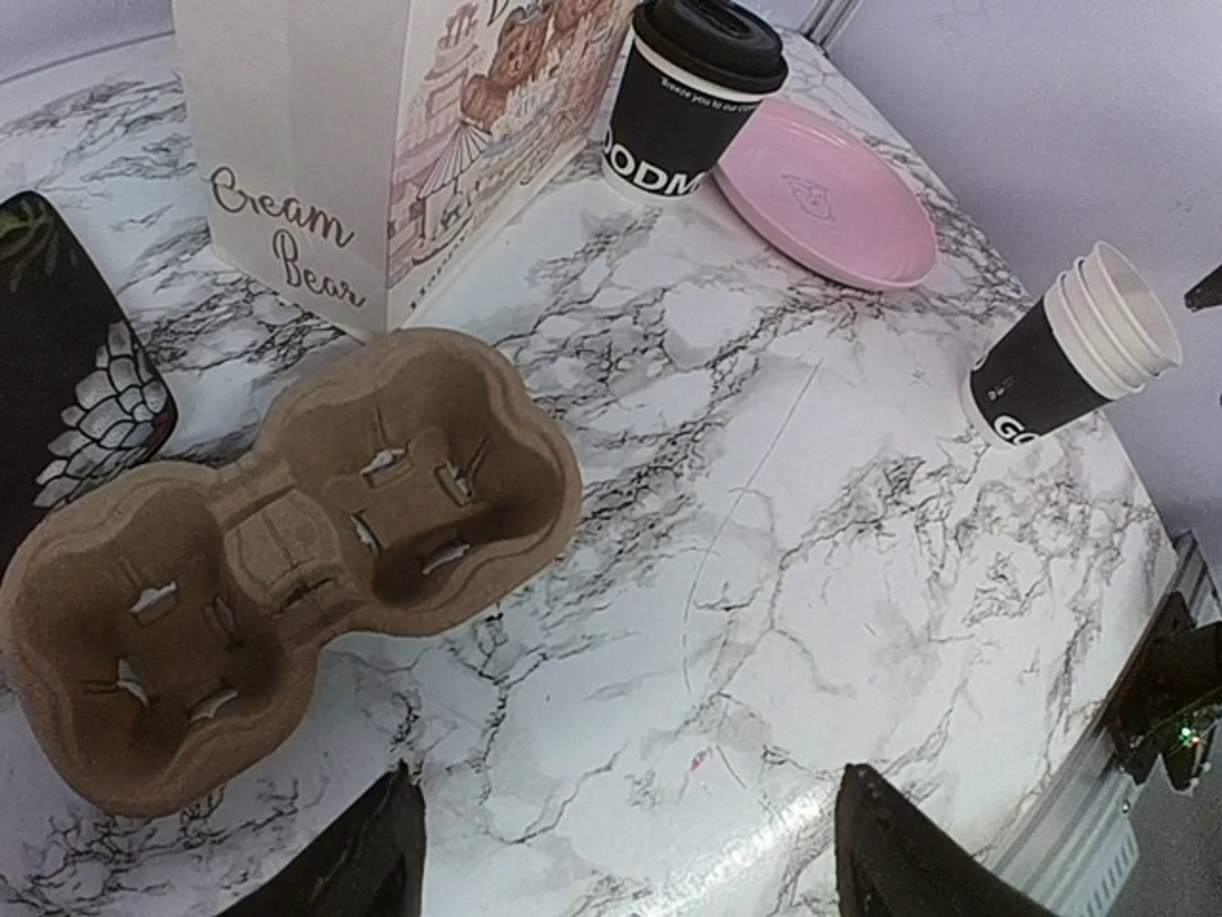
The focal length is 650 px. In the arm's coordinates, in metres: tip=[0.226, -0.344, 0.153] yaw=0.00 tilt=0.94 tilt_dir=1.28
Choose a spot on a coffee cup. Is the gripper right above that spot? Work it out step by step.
Coffee cup: pixel (707, 58)
Going straight down, the gripper lands at: (492, 781)
Gap right in the image: about 0.059 m
Gap up in the image: about 0.310 m
Image right, in the arm's axes = (cos(yaw), sin(yaw)) = (cos(0.00), sin(0.00)) = (1.000, 0.000)
Image up, in the arm's axes = (-sin(yaw), cos(yaw)) = (0.000, 1.000)
Move = gap right * image right + gap up * image up = 0.059 * (1.000, 0.000) + 0.310 * (0.000, 1.000) = (0.059, 0.310) m
Goal = tip + move = (0.226, -0.344) + (0.059, 0.310) = (0.285, -0.034) m
Distance to move = sqrt(0.059^2 + 0.310^2) = 0.316 m
Lined up (within 0.02 m)? 0.316 >= 0.02, so no
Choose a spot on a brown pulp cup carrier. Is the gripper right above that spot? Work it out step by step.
Brown pulp cup carrier: pixel (405, 488)
Going straight down, the gripper lands at: (492, 781)
Gap right in the image: about -0.041 m
Gap up in the image: about 0.112 m
Image right, in the arm's axes = (cos(yaw), sin(yaw)) = (cos(0.00), sin(0.00)) = (1.000, 0.000)
Image up, in the arm's axes = (-sin(yaw), cos(yaw)) = (0.000, 1.000)
Move = gap right * image right + gap up * image up = -0.041 * (1.000, 0.000) + 0.112 * (0.000, 1.000) = (-0.041, 0.112) m
Goal = tip + move = (0.226, -0.344) + (-0.041, 0.112) = (0.185, -0.232) m
Distance to move = sqrt((-0.041)^2 + 0.112^2) = 0.119 m
Lined up (within 0.02 m)? 0.119 >= 0.02, so no
